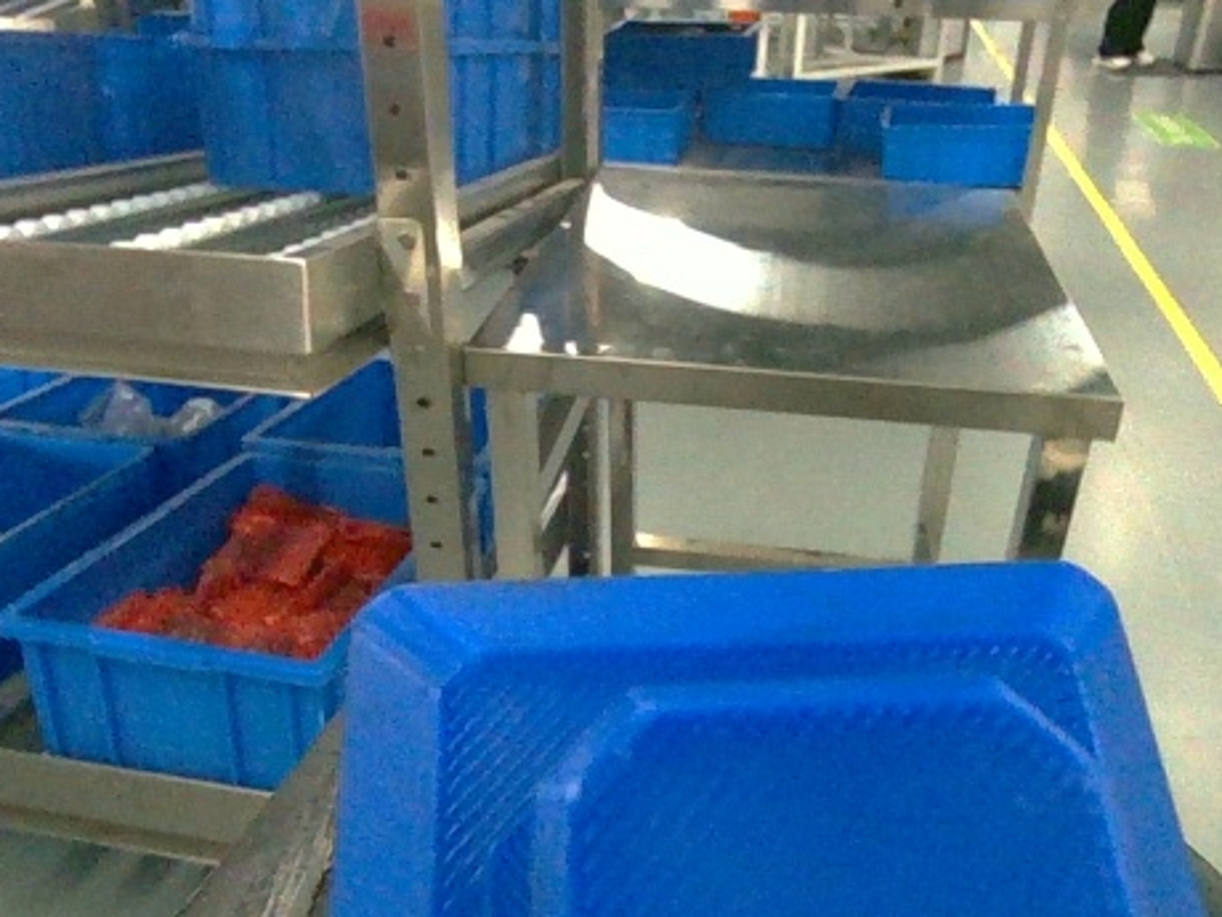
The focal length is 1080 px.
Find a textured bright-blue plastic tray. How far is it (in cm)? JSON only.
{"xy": [835, 817], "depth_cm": 6.4}
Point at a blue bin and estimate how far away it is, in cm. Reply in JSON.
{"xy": [192, 711], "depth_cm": 103.3}
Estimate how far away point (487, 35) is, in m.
1.249
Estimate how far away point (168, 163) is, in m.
1.337
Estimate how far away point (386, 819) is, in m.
0.069
